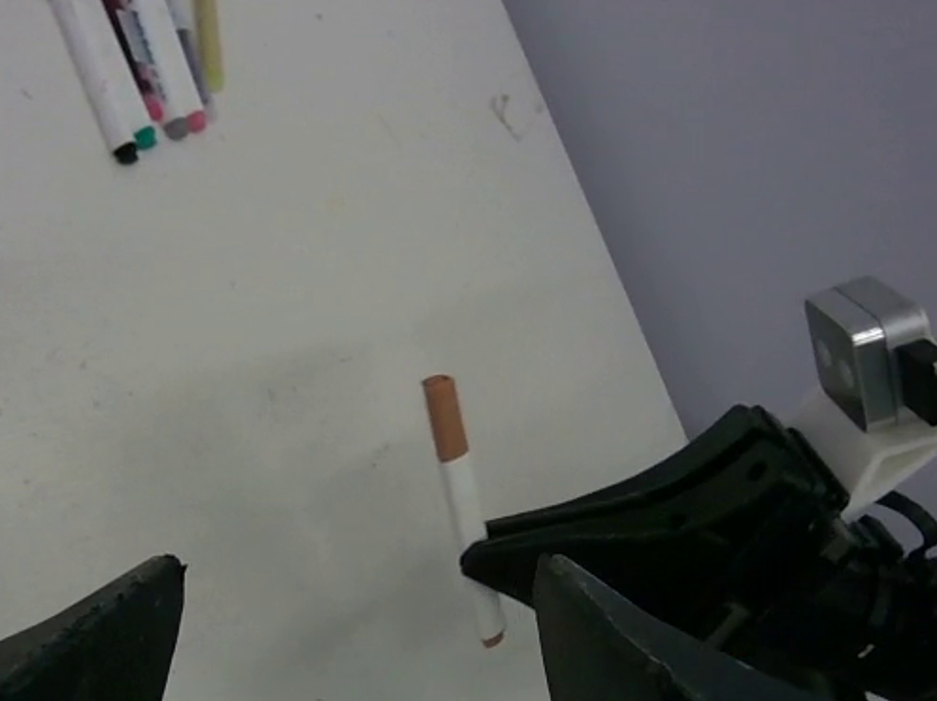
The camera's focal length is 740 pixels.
Q1. To center the gripper on the brown cap @ x=440, y=389, go left or right?
A1. My answer: right.

Q2. Which way, and how far, should the hand shift sideways to be centered on the white pen @ x=104, y=74 in metres?
A2. Probably 0.144 m left.

Q3. Would the brown cap @ x=440, y=389 remain out ahead of the end effector after it moves 0.048 m forward? (yes/no)
A3. Yes

Q4. Compute the distance along the gripper's forward axis from the finger tips to the white pen @ x=104, y=74. (in metres)
A4. About 0.309 m along the axis.

